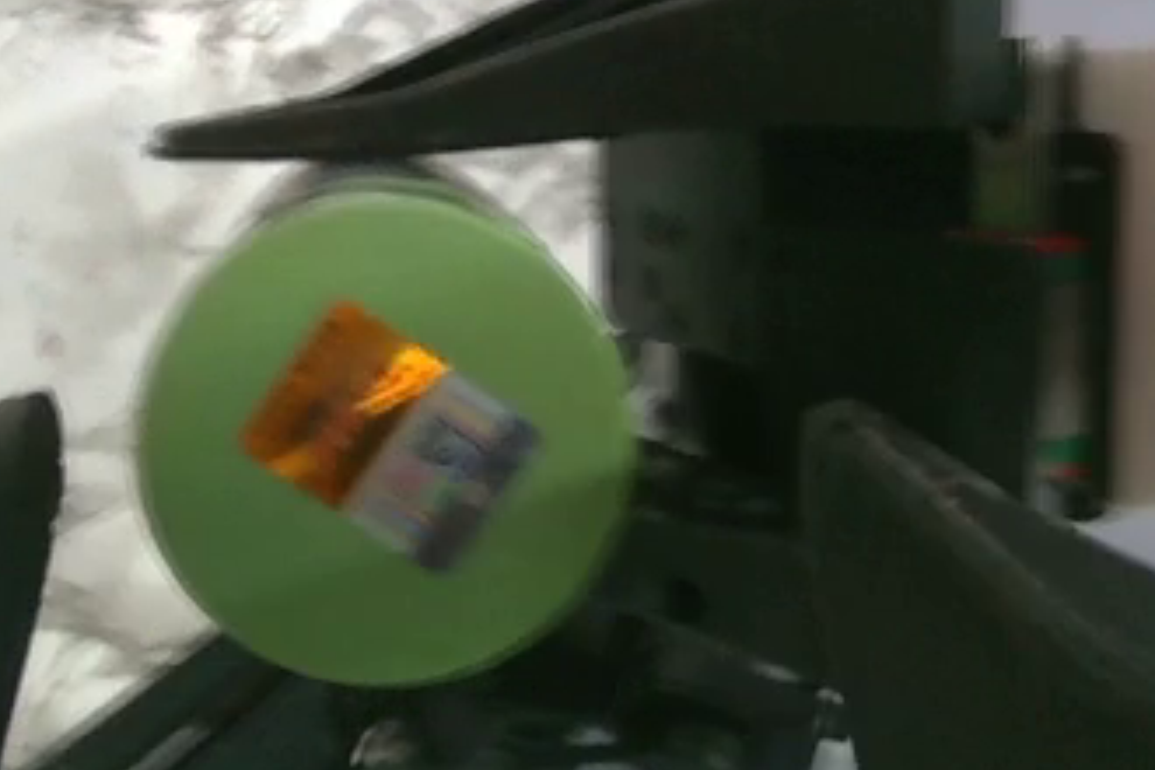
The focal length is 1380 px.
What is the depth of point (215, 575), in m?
0.135
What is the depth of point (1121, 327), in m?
0.169
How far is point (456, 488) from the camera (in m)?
0.135
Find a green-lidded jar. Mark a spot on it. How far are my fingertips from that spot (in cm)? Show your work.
Where the fingertips would meet: pixel (426, 420), depth ≈ 14.9 cm
Green-lidded jar: pixel (386, 404), depth ≈ 13.4 cm
Ahead = object depth - fingertip depth = 13.4 - 14.9 = -1.5 cm
Right of the fingertips ≈ -0.3 cm
Down from the fingertips ≈ -0.3 cm
Distance = sqrt(ahead^2 + right^2 + down^2) = sqrt((-1.5)^2 + (-0.3)^2 + (-0.3)^2) = 1.6 cm
